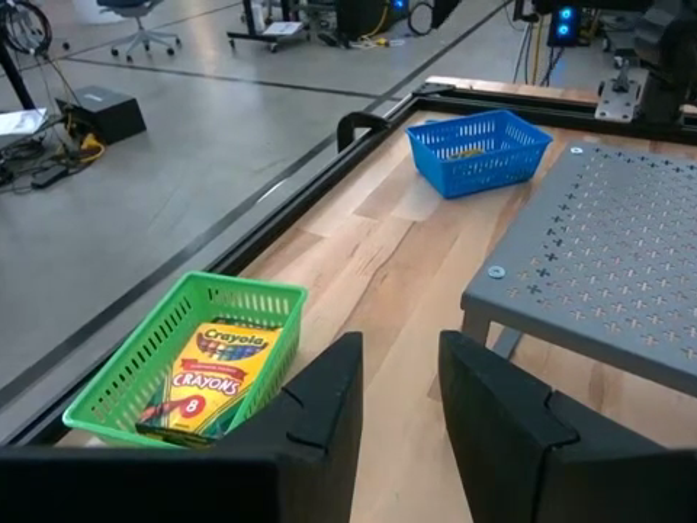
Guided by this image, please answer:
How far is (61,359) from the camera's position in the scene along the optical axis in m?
1.574

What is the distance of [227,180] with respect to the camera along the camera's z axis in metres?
2.469

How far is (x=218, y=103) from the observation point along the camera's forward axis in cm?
337.1

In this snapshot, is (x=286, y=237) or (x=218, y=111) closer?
(x=286, y=237)

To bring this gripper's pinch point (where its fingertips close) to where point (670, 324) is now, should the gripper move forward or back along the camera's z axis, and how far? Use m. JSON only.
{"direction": "forward", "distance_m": 0.107}

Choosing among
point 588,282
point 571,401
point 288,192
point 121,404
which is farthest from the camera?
point 288,192

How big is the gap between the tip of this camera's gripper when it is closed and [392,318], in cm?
31.7

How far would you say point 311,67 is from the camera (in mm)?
3858

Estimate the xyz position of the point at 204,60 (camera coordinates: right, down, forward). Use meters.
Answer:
(-1.293, -1.801, 4.235)

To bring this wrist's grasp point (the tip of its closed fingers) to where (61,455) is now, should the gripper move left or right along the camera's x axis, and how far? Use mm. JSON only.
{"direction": "left", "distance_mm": 34}

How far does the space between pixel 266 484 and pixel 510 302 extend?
0.216m

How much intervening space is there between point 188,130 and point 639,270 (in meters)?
3.152

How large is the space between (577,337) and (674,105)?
1.968 ft

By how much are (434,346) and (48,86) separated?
13.809 feet

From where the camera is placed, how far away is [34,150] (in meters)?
2.940

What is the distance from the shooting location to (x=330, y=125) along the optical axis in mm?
2907

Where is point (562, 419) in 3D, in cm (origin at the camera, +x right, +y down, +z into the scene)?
(3.0, 2.2, 6.5)

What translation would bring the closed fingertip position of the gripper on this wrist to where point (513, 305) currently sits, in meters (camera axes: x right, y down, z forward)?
(0.069, 0.002, 0.123)

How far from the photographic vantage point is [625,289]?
235 mm

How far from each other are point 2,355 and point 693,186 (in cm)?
196.4

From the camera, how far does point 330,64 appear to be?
389.7 cm

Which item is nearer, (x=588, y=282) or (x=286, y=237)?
(x=588, y=282)

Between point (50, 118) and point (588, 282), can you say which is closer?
point (588, 282)

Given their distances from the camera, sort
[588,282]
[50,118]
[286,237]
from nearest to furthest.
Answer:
[588,282]
[286,237]
[50,118]

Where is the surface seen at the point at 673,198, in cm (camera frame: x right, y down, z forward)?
(21.1, -4.1, 29.8)

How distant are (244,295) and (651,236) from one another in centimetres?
29.5

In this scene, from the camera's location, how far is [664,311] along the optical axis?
0.731ft
